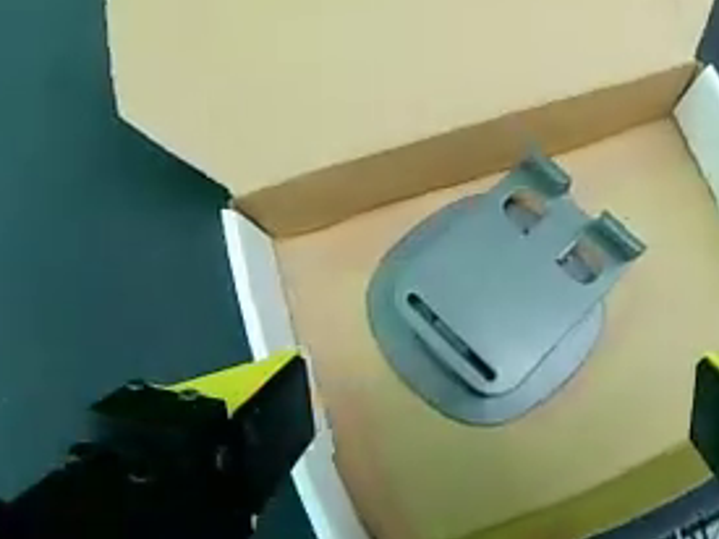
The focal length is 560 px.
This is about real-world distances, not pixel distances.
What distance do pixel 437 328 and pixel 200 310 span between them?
0.10 meters

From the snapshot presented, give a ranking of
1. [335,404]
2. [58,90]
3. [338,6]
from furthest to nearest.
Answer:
[58,90] > [335,404] > [338,6]

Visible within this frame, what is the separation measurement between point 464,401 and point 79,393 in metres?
0.17

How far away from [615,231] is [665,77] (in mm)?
67

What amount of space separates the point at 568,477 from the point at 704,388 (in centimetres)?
11.6

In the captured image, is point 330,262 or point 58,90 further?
point 58,90

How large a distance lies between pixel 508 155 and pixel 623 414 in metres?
0.11

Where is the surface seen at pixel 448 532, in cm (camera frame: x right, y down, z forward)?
(2.7, 10.1, 19.2)

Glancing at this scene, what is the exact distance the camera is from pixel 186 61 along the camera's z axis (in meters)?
0.19

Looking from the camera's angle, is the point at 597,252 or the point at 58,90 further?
the point at 58,90

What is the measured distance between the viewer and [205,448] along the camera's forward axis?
0.08 meters

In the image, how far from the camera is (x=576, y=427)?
191 millimetres

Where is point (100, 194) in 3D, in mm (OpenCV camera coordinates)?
(-129, -30, 250)

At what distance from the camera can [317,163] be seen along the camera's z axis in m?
0.19

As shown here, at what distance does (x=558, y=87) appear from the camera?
0.592 ft

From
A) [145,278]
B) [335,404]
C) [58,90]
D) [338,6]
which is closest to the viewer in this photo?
[338,6]

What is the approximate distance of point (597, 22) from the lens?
0.18m

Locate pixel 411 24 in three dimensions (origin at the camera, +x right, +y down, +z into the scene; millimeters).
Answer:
(16, -87, 183)

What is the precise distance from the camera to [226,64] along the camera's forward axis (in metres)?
0.19

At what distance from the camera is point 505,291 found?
188mm

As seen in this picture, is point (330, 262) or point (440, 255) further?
point (330, 262)

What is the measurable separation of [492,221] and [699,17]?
120 millimetres

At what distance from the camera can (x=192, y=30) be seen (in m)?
0.19
